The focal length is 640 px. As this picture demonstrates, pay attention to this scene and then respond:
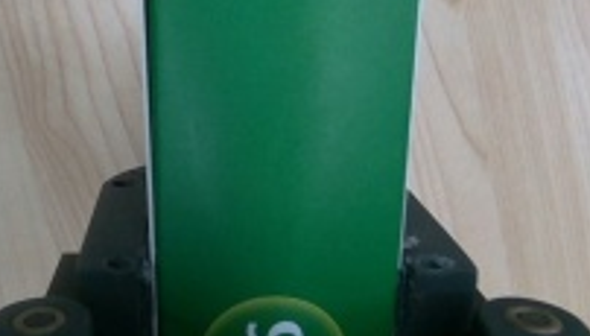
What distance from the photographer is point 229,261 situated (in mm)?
75

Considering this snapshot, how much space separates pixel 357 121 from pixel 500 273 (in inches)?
9.26

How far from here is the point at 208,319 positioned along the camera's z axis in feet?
0.25

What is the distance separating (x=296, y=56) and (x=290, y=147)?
0.033 feet

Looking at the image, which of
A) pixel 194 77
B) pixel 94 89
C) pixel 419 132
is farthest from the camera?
pixel 419 132

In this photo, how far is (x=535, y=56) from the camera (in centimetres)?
28.1

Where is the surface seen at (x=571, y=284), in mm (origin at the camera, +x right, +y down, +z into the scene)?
(120, 52, 299)

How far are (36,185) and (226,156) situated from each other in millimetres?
183

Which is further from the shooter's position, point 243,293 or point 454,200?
point 454,200

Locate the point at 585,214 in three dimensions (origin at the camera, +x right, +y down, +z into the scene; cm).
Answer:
(12.4, 2.1, 29.7)

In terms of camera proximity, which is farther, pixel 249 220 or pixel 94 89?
pixel 94 89

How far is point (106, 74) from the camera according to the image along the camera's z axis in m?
0.23

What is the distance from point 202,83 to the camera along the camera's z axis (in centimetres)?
7.0

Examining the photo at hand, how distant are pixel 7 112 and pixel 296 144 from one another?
0.19m

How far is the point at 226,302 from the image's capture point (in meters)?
0.08

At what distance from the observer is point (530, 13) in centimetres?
27.8

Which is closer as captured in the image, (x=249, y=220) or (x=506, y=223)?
(x=249, y=220)

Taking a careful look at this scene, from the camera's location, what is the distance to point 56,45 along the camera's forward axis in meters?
0.23

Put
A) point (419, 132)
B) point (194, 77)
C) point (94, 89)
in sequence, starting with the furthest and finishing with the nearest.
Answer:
point (419, 132) > point (94, 89) > point (194, 77)

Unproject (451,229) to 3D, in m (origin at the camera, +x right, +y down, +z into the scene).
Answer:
(0.064, 0.026, 0.280)

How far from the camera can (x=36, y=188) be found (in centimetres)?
23.1

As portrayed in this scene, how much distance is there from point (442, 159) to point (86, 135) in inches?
5.72

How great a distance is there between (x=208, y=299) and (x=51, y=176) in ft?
0.58
